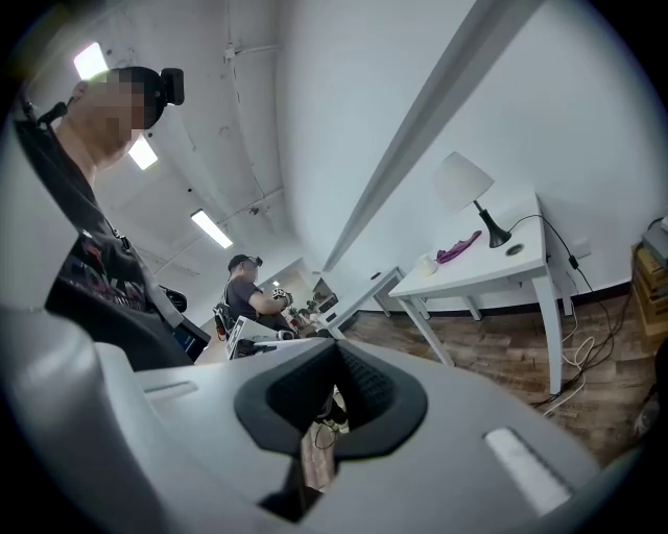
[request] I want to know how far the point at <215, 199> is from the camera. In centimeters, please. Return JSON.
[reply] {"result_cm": 212.5}
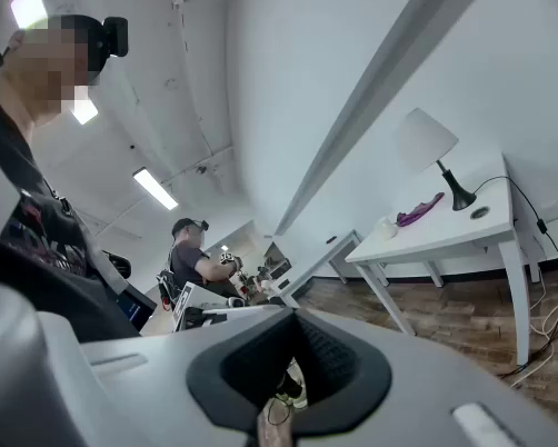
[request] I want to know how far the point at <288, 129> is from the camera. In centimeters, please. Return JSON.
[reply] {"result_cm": 138.9}
